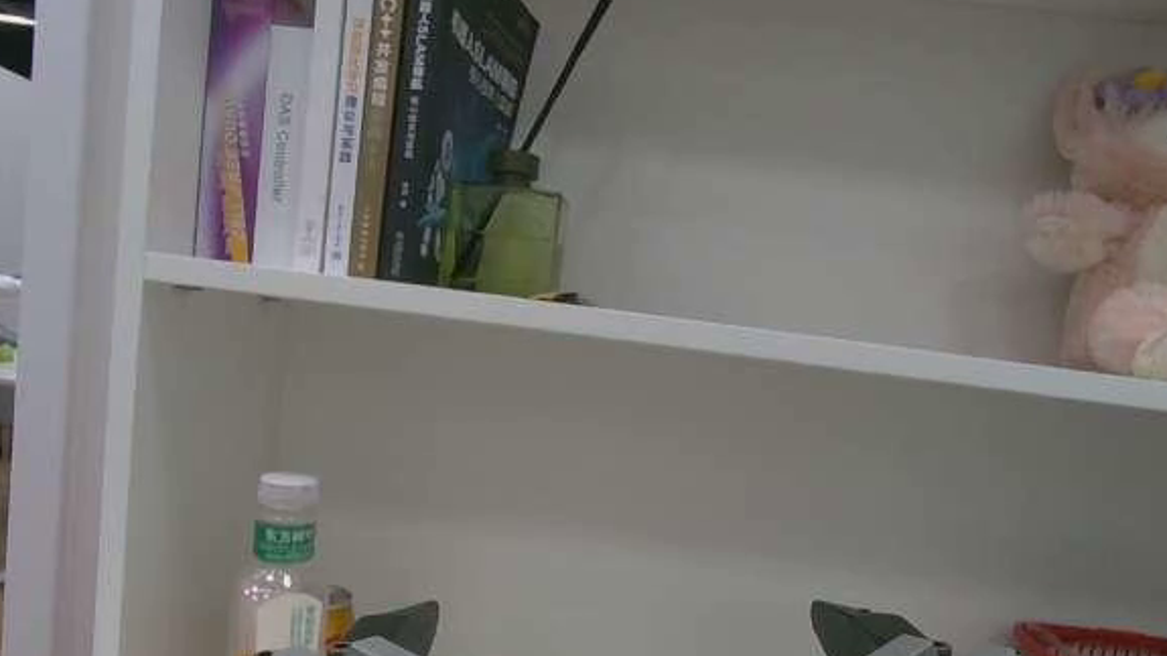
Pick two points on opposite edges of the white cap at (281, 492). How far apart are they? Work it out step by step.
Physical size ≈ 3.9 cm
Edges: (258, 492), (317, 492)
Apparent size = 317 - 258 = 59 px
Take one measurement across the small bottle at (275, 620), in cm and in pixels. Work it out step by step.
Physical size ≈ 6.1 cm
Edges: (231, 616), (322, 626)
Apparent size = √((322 - 231)² + (626 - 616)²) = 92 px
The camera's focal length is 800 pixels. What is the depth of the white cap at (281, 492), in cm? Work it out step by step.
Depth = focal length · physical size / apparent size = 800 · 3.9 / 59 = 52.9 cm
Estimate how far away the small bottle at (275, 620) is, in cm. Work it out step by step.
Depth = focal length · physical size / apparent size = 800 · 6.1 / 92 = 53.0 cm
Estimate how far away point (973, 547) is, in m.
0.765
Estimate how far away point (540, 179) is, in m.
0.740
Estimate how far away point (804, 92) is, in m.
0.724
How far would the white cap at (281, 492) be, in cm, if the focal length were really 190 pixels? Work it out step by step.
Depth = focal length · physical size / apparent size = 190 · 3.9 / 59 = 12.6 cm
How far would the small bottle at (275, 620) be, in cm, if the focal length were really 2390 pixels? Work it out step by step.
Depth = focal length · physical size / apparent size = 2390 · 6.1 / 92 = 158.5 cm
